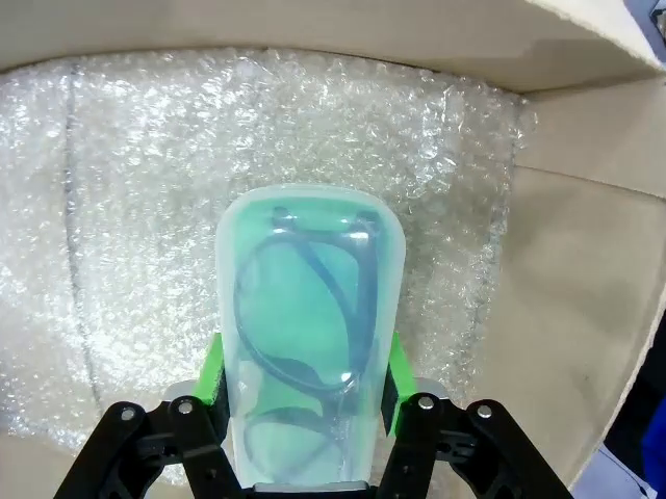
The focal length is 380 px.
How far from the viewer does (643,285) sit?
3.70 inches

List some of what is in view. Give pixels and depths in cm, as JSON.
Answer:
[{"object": "bubble wrap", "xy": [126, 208], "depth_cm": 15.8}, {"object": "case", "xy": [309, 327], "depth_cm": 12.0}]

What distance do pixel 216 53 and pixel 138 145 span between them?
5.5 cm

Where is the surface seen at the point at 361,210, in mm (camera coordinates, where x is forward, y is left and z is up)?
(117, -9, 15)

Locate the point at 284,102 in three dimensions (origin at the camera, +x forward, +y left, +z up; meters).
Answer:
(0.149, 0.021, 0.065)

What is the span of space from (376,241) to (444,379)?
10.7cm

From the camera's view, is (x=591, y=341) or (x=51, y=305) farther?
(x=51, y=305)

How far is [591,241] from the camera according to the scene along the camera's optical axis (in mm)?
116

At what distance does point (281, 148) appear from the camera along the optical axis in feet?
0.509

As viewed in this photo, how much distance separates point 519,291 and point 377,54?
0.384 ft

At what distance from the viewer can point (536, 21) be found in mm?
75

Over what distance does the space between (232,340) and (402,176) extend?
98 mm

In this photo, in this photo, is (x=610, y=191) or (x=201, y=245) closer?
(x=610, y=191)

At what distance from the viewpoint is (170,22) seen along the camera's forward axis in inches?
3.98

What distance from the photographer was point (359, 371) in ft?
0.408

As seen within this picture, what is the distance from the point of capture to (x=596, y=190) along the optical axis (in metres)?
0.113

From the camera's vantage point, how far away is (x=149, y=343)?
18.0cm

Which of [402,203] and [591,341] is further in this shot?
[402,203]
